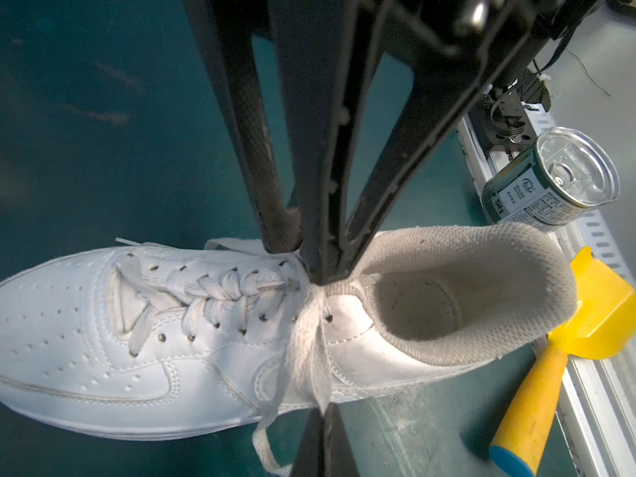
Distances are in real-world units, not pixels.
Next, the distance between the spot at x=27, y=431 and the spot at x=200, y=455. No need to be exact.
Taking depth into account, the spot at x=27, y=431 and the spot at x=200, y=455 are 94 millimetres apart.
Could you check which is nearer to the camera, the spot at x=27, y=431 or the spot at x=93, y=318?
Of the spot at x=27, y=431 and the spot at x=93, y=318, the lower depth value goes to the spot at x=93, y=318.
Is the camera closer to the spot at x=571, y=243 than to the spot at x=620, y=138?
Yes
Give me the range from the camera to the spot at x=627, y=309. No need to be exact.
In this image, the depth of the spot at x=627, y=309 is roughly 218 millimetres.
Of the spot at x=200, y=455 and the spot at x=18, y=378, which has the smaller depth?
The nearer to the camera, of the spot at x=200, y=455 and the spot at x=18, y=378, is the spot at x=18, y=378.
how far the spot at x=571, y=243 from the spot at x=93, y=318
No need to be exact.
Measured point to point, the spot at x=571, y=243 and the spot at x=93, y=318 are 382 millimetres apart.
